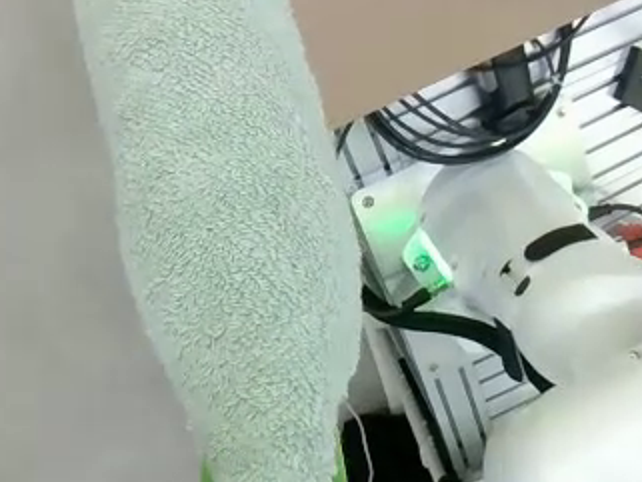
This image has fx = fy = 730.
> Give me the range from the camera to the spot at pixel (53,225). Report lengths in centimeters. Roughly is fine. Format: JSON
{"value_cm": 141}
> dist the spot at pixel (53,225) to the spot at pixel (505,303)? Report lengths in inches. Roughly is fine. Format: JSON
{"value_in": 43}
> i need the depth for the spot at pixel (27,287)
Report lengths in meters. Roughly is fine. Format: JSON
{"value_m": 1.45}
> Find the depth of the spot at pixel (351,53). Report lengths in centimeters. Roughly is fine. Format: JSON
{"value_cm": 49}
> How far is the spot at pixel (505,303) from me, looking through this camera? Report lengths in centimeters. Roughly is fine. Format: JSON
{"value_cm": 55}
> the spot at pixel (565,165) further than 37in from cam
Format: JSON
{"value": false}
